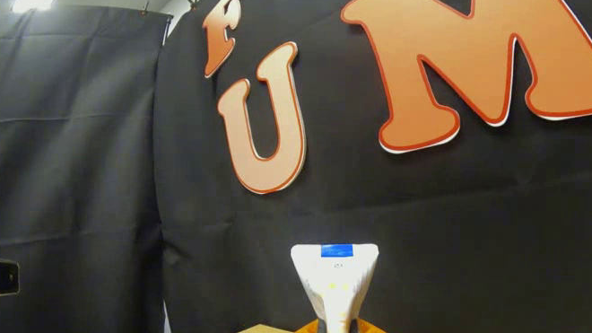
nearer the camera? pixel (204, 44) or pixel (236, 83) pixel (236, 83)
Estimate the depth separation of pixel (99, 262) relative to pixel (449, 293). 331 mm
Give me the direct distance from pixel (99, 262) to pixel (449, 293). 871 mm
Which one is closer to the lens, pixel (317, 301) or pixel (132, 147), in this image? pixel (317, 301)
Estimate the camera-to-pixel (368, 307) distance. 416 mm
